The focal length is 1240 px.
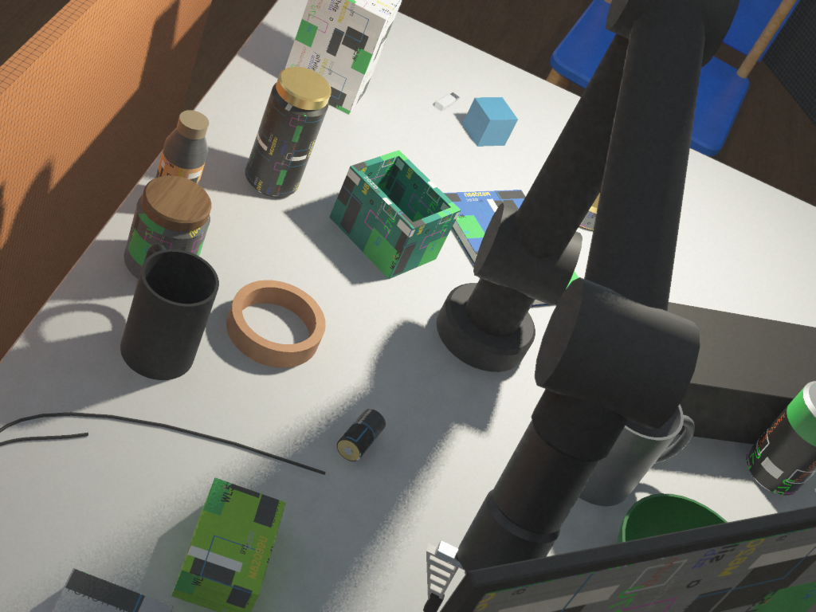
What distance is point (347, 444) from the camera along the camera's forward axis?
1.147 metres

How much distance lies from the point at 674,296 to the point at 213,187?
57.2 centimetres

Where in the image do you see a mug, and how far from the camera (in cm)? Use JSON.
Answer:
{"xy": [164, 323], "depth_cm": 109.4}

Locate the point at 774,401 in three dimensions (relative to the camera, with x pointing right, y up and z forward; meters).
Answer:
(0.390, -0.101, 1.316)

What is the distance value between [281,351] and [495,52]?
260.8 centimetres

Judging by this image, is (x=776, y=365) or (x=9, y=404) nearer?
(x=9, y=404)

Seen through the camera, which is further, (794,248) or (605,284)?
(794,248)

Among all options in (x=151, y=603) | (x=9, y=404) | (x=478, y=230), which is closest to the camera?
(x=151, y=603)

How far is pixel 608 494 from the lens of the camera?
47.88 inches

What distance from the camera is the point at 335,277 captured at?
1.326 meters

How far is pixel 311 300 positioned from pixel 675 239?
46.9cm

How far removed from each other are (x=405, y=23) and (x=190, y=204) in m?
0.656

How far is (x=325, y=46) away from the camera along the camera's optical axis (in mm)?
1488

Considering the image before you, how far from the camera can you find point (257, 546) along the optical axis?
3.316ft

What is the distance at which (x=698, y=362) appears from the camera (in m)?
1.304

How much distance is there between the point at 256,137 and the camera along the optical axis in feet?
4.423

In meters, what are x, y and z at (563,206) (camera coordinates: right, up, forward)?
(0.147, 0.094, 1.167)

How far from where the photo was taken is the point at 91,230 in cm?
173.5
